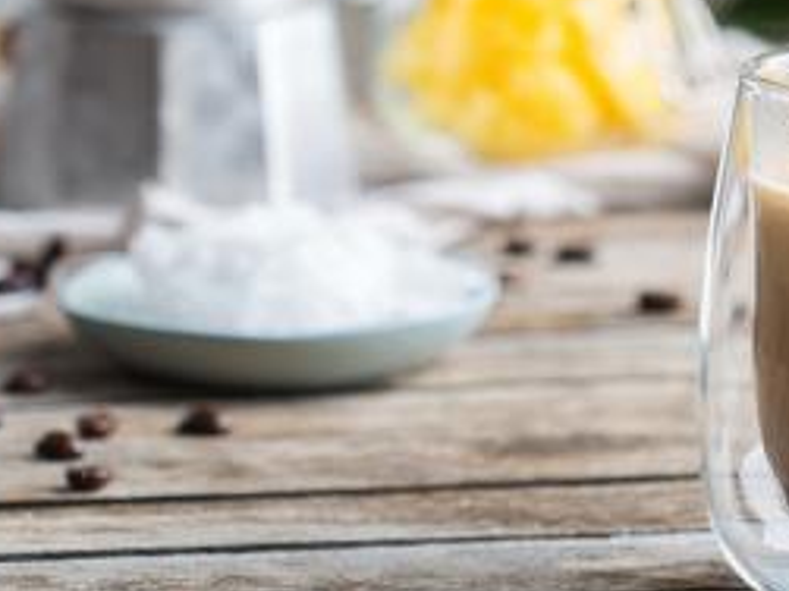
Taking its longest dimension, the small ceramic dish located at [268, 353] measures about 87 mm.
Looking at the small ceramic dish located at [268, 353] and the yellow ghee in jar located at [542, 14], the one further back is the yellow ghee in jar.
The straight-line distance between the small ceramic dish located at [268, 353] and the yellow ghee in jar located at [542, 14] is 257 mm.
